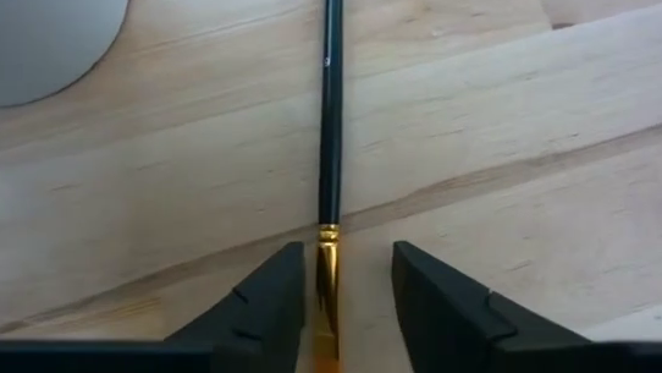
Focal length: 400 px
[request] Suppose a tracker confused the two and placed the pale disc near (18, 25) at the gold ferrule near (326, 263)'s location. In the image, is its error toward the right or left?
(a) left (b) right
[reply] (b) right
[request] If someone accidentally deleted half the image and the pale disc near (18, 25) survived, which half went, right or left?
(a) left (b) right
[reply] (b) right
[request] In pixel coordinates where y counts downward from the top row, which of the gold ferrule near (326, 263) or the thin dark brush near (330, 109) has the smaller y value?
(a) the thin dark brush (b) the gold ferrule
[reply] (a) the thin dark brush
